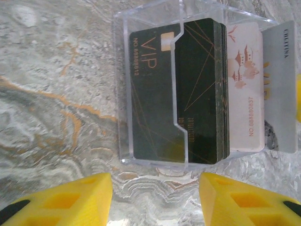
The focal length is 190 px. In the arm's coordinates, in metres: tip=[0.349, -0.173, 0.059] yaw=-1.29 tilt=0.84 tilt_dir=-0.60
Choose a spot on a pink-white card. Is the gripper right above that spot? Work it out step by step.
Pink-white card: pixel (247, 84)
Where the gripper would land: (113, 166)
Error right in the picture ≈ 0.072 m
Error up in the picture ≈ 0.056 m
Picture right, in the arm's axes = (cos(yaw), sin(yaw)) = (cos(-1.29), sin(-1.29)) = (0.277, -0.961)
Picture up, in the arm's axes = (-sin(yaw), cos(yaw)) = (0.961, 0.277)
Move = error right · picture right + error up · picture up = 0.072 · (0.277, -0.961) + 0.056 · (0.961, 0.277) = (0.074, -0.054) m
New position = tip + move = (0.349, -0.173) + (0.074, -0.054) = (0.423, -0.227) m
Length of the move = √(0.074² + (-0.054)²) = 0.092 m
Lined up (within 0.02 m)? 0.092 ≥ 0.02, so no
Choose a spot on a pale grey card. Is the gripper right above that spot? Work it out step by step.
Pale grey card: pixel (280, 89)
Where the gripper would land: (113, 166)
Error right in the picture ≈ 0.092 m
Error up in the picture ≈ 0.053 m
Picture right, in the arm's axes = (cos(yaw), sin(yaw)) = (cos(-1.29), sin(-1.29)) = (0.277, -0.961)
Picture up, in the arm's axes = (-sin(yaw), cos(yaw)) = (0.961, 0.277)
Move = error right · picture right + error up · picture up = 0.092 · (0.277, -0.961) + 0.053 · (0.961, 0.277) = (0.076, -0.074) m
New position = tip + move = (0.349, -0.173) + (0.076, -0.074) = (0.425, -0.247) m
Length of the move = √(0.076² + (-0.074)²) = 0.106 m
Lined up (within 0.02 m)? 0.106 ≥ 0.02, so no
